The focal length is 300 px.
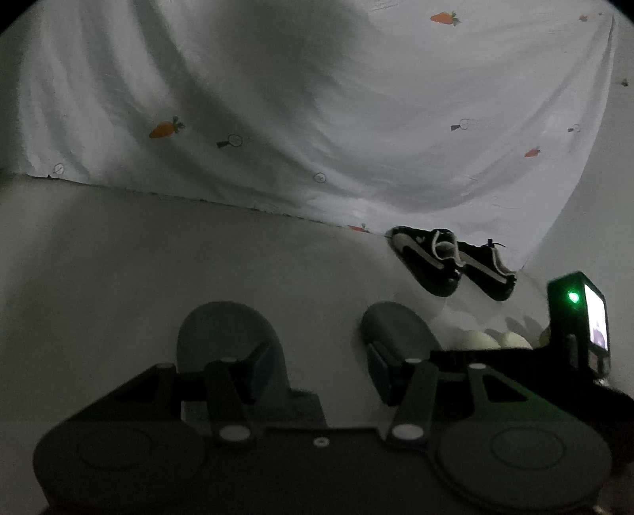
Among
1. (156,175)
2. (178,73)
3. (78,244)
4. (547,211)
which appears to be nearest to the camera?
(78,244)

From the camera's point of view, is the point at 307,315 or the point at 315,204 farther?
the point at 315,204

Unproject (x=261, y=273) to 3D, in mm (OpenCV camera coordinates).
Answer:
(-87, -2, 412)

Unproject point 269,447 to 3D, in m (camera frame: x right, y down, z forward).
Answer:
(-0.011, 0.036, 0.054)

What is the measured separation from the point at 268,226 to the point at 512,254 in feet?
2.488

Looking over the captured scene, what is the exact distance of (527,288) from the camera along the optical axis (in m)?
0.770

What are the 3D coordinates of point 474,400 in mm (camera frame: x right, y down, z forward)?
(42, 35, 69)

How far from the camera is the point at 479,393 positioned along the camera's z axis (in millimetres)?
73

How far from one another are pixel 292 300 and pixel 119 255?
25.1cm

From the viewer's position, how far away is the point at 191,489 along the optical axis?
4.0 centimetres

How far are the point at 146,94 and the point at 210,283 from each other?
369 mm

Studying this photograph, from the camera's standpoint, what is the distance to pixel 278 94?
44.8 cm

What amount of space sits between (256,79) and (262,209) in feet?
0.861

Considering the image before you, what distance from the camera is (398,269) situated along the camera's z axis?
553 millimetres

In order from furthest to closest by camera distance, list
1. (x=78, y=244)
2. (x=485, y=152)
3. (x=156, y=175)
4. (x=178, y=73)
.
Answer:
(x=485, y=152) → (x=156, y=175) → (x=178, y=73) → (x=78, y=244)

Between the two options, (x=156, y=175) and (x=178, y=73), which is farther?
(x=156, y=175)

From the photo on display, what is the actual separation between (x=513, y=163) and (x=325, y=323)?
0.680 m

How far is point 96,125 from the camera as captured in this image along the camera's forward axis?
0.382m

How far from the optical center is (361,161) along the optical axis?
570 millimetres

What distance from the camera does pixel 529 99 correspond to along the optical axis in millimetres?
517

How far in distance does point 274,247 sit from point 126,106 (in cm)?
38.7

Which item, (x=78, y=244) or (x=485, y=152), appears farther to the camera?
(x=485, y=152)

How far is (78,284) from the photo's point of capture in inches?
10.74
